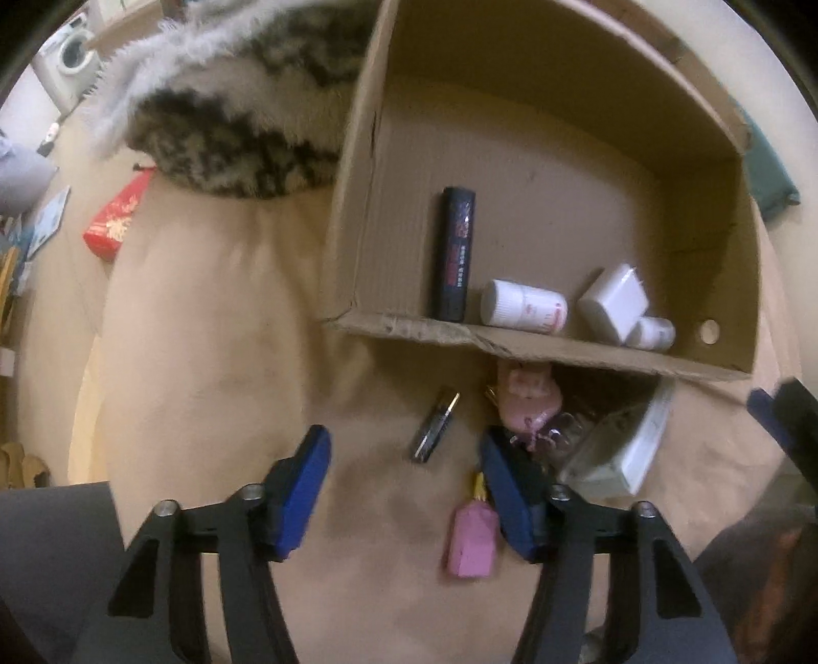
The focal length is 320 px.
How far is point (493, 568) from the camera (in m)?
0.15
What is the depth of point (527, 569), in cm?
15.4
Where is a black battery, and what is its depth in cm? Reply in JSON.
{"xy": [458, 201], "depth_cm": 16.7}
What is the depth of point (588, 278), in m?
0.19
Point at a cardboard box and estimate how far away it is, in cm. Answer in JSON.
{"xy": [594, 160], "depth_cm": 18.5}
